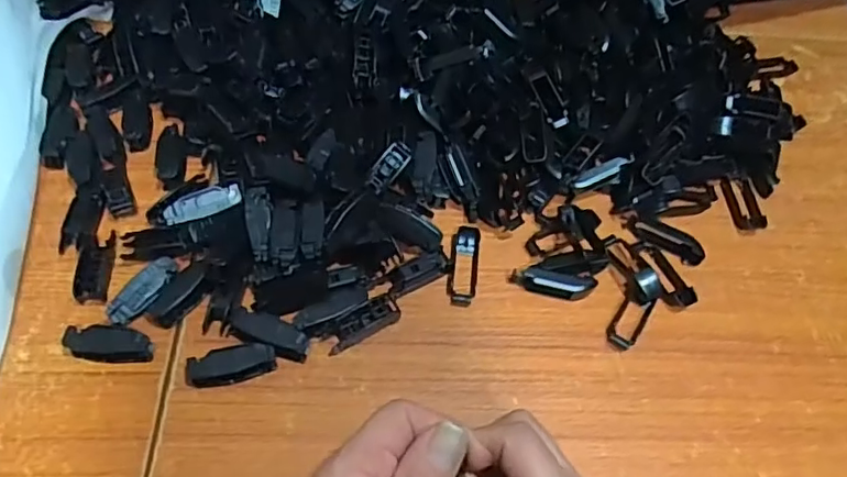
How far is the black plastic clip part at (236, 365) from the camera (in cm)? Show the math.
Edge pixels: (185, 374), (275, 356)
Real size ~ 5.5 cm
Apparent size = sqrt((275 - 185)**2 + (374 - 356)**2) = 92 px
Focal length ~ 630 px
Depth = focal length * real size / apparent size = 630 * 5.5 / 92 = 37.7 cm
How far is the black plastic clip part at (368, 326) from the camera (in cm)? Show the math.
Edge pixels: (329, 353), (401, 313)
Real size ~ 5.2 cm
Apparent size = sqrt((401 - 329)**2 + (353 - 313)**2) = 82 px
Depth = focal length * real size / apparent size = 630 * 5.2 / 82 = 40.0 cm
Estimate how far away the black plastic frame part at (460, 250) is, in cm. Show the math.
Edge pixels: (468, 226), (459, 306)
Real size ~ 5.5 cm
Apparent size = sqrt((468 - 459)**2 + (306 - 226)**2) = 81 px
Depth = focal length * real size / apparent size = 630 * 5.5 / 81 = 42.8 cm
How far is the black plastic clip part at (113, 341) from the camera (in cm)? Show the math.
Edge pixels: (62, 344), (153, 344)
Real size ~ 5.4 cm
Apparent size = 153 - 62 = 91 px
Depth = focal length * real size / apparent size = 630 * 5.4 / 91 = 37.4 cm
